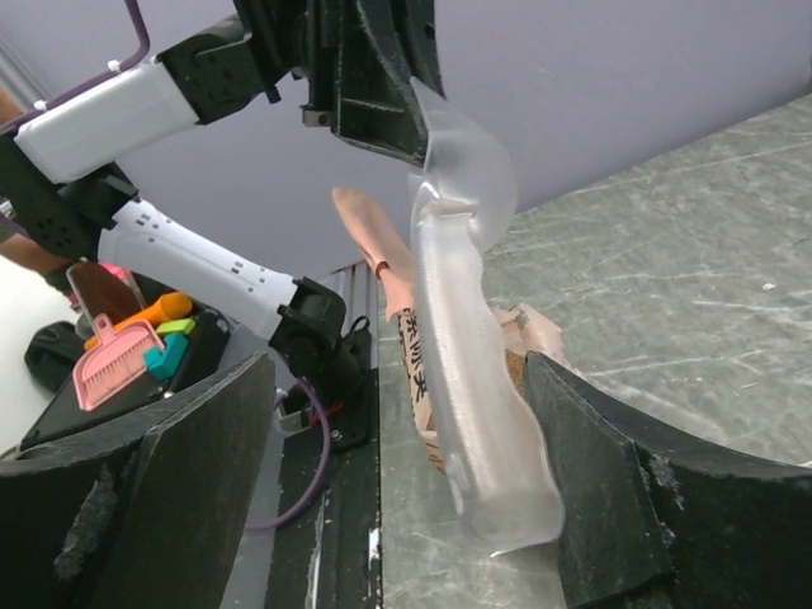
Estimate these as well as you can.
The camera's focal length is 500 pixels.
The lateral move that lines the hand up with the translucent scoop at pixel (509, 506) is 3 centimeters to the right.
